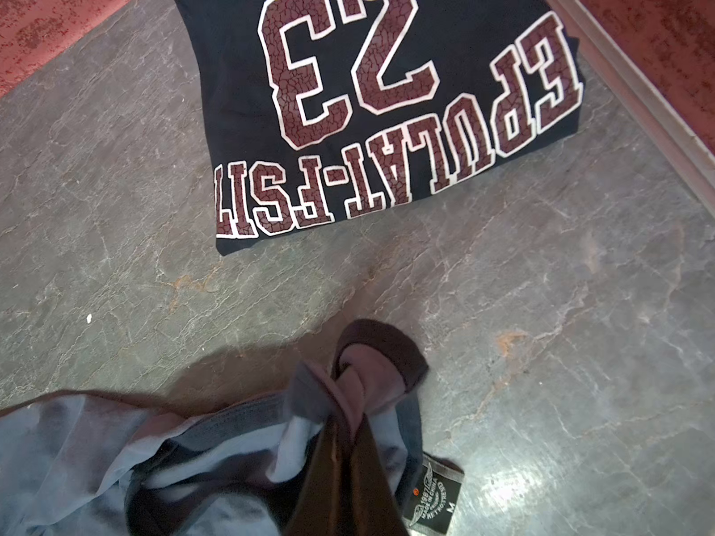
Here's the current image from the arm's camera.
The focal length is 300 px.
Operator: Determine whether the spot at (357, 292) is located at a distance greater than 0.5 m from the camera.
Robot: No.
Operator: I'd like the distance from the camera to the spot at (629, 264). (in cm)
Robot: 20.1
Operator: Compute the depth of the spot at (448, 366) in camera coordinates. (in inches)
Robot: 8.2
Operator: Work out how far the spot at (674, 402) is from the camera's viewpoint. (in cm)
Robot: 18.8
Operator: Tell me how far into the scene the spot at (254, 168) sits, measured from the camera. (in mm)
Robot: 211
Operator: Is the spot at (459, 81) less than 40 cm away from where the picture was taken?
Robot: Yes.
